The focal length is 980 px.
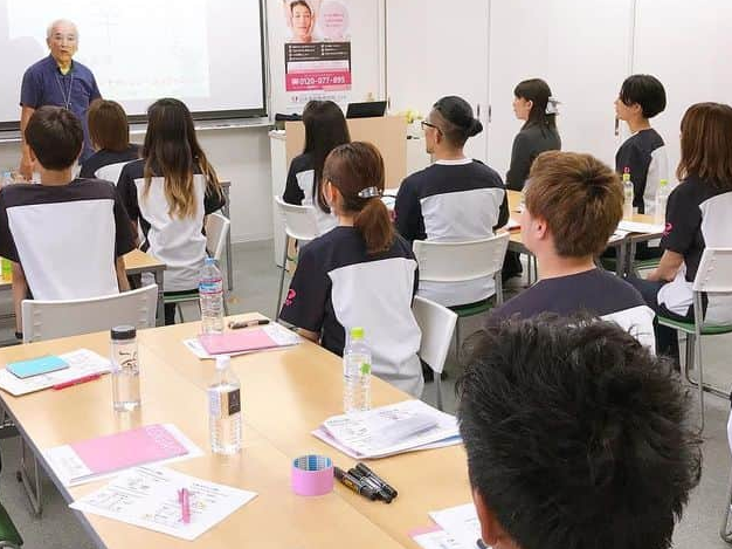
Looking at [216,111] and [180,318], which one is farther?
[216,111]

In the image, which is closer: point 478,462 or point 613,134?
point 478,462

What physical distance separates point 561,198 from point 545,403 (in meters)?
1.64

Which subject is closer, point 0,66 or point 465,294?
point 465,294

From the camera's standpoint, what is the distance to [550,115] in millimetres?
6265

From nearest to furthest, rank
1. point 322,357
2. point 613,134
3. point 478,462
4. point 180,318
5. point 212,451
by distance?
point 478,462
point 212,451
point 322,357
point 180,318
point 613,134

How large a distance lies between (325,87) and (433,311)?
5880 mm

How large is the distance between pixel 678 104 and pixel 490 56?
192cm

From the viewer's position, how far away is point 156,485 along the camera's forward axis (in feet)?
6.95

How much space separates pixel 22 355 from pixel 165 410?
72 centimetres

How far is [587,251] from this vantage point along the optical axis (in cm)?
260

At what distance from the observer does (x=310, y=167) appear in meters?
5.41

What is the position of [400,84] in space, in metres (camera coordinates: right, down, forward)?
(0.32, -1.76, 9.10)

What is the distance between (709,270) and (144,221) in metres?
2.71

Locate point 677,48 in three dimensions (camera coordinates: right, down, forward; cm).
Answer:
(204, -148, 647)

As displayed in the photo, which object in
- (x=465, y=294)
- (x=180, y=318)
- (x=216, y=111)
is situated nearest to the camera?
(x=465, y=294)

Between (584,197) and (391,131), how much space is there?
16.4 ft

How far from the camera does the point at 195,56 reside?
807cm

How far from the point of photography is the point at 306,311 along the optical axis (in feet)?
10.3

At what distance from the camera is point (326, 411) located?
254 centimetres

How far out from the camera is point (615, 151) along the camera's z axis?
275 inches

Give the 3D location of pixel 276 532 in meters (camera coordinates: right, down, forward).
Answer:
(-0.18, 0.50, 1.92)

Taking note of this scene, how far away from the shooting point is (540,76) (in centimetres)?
758
